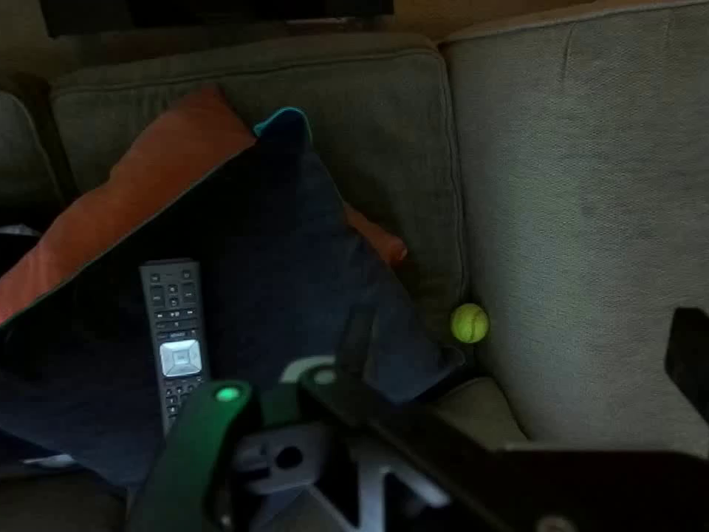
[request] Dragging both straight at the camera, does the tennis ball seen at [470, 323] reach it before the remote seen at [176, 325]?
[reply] no
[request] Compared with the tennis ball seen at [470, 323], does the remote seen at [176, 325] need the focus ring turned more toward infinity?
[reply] no
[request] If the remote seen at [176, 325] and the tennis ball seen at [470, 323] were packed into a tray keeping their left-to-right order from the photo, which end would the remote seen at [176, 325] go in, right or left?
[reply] left
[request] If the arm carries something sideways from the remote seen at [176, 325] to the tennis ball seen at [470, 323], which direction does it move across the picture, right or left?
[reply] right
